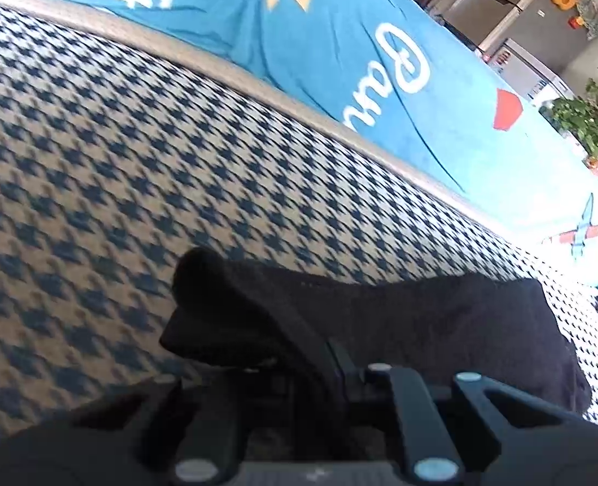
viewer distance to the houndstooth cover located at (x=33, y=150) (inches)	8.4
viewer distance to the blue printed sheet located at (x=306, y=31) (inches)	15.0
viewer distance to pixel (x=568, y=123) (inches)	56.8
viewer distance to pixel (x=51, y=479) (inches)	2.0
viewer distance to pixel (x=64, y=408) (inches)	5.8
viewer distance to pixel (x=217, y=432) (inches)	2.7
